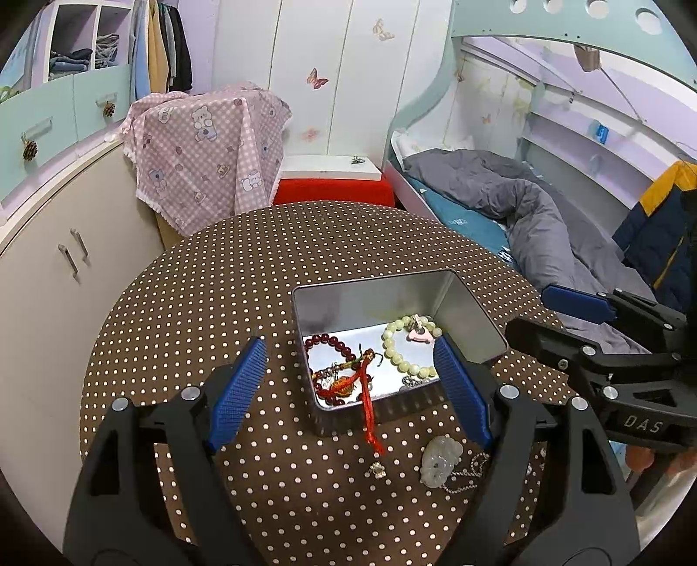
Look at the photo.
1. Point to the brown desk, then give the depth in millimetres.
column 244, row 270, 285 mm
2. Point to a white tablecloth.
The camera can't see the white tablecloth from here.
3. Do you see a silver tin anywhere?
Yep.
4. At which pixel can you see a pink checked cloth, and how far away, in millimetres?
column 205, row 153, 766 mm
